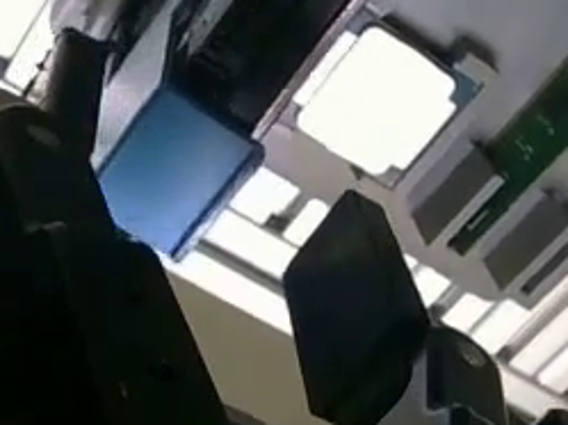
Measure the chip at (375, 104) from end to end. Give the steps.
Actual span ≈ 4.1 cm
Edges: (339, 155), (413, 51)
Span in the image = √((413 - 339)² + (155 - 51)²) = 128 px
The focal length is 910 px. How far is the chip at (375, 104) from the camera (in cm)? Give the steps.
Depth = focal length · actual span / span in the image = 910 · 4.1 / 128 = 29.1 cm
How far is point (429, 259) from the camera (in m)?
0.340
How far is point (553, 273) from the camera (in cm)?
31.7
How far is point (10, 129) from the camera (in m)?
0.113
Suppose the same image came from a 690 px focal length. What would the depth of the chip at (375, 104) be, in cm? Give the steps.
Depth = focal length · actual span / span in the image = 690 · 4.1 / 128 = 22.1 cm
